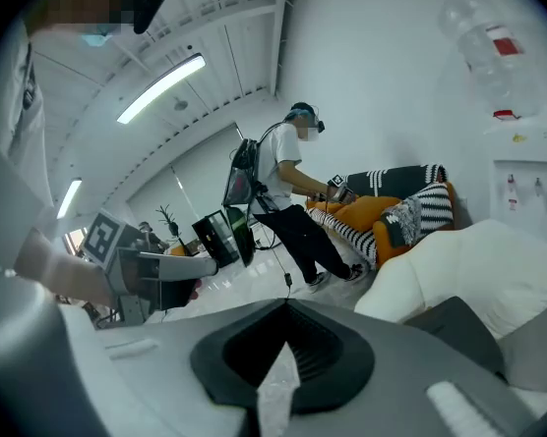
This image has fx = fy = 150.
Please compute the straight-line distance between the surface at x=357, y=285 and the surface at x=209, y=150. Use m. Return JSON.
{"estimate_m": 3.46}
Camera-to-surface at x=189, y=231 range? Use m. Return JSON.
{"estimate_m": 3.28}
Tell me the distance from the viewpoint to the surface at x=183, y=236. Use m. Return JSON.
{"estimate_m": 3.29}
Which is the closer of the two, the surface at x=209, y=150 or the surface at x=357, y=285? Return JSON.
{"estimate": "surface at x=357, y=285"}
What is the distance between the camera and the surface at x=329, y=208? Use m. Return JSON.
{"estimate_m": 1.49}
